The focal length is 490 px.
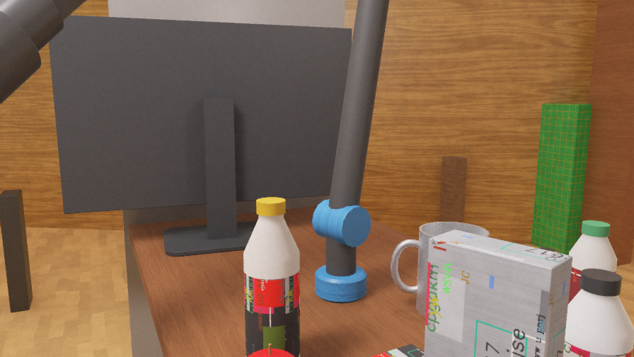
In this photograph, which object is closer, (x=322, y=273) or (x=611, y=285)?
(x=611, y=285)

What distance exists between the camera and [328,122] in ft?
3.36

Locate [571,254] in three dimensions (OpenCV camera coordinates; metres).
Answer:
(0.317, 0.095, 0.612)

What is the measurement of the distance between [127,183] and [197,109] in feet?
0.62

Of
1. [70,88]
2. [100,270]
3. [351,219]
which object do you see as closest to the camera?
[351,219]

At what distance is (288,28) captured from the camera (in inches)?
37.96

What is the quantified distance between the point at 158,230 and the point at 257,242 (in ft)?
2.06

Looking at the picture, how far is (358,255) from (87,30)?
618 millimetres

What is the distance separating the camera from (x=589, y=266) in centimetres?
59.1

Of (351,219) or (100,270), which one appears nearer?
(351,219)

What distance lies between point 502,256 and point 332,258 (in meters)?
0.39

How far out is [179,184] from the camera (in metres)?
0.94

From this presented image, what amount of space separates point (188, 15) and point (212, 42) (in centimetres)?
20.4

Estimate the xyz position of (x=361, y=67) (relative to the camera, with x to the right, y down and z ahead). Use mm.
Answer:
(62, -152, 674)

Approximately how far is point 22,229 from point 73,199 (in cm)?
149.1

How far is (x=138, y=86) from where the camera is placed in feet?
2.92

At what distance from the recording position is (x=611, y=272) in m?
0.42

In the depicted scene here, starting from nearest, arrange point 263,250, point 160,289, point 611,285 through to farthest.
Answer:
point 611,285, point 263,250, point 160,289

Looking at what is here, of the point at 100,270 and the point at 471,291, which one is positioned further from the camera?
the point at 100,270

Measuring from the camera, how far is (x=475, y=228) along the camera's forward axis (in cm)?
67.6

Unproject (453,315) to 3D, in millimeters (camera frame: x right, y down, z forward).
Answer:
(101, 101, 364)

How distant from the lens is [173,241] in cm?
94.6

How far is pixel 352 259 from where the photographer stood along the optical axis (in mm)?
701
